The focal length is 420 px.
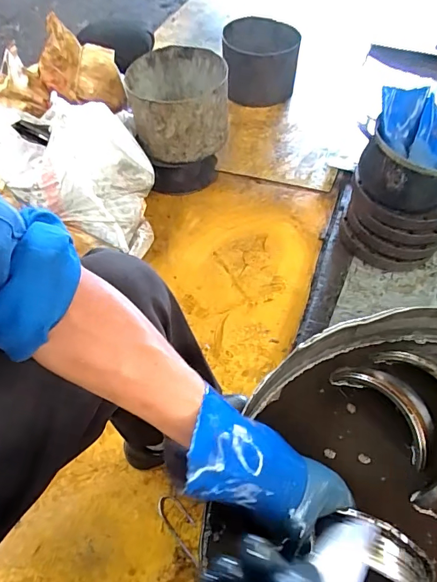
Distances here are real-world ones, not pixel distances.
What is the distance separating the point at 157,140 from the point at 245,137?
0.440m

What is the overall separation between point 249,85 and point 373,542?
1.527 meters

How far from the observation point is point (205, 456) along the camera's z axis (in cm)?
31.5

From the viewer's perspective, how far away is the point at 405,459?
47.5 cm

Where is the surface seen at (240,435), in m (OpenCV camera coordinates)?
(0.019, 0.126, 0.345)

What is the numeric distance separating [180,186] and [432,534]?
47.27 inches

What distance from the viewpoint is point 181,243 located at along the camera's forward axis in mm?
1238

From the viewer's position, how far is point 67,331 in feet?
1.102

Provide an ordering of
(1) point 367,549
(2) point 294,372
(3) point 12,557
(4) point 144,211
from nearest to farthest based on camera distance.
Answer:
(1) point 367,549, (2) point 294,372, (3) point 12,557, (4) point 144,211

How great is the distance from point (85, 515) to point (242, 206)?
95.7 centimetres

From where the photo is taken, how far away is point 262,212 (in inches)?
51.41

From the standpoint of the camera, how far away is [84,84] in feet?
4.083

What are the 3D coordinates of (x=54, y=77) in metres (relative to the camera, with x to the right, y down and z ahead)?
(-0.426, -0.541, 1.152)

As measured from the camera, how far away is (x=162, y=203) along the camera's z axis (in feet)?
4.350

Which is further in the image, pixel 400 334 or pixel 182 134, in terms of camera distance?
pixel 182 134

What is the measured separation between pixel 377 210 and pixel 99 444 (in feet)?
2.732

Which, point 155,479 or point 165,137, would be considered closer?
point 155,479

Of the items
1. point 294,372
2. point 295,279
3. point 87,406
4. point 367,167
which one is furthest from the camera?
point 295,279

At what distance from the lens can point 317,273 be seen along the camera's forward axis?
3.679 ft

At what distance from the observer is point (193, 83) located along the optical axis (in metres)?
1.332

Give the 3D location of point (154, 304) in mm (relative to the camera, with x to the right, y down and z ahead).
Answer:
(-70, 18, 451)

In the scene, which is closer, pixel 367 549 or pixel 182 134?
pixel 367 549

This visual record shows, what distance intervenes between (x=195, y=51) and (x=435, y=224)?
2.647 feet
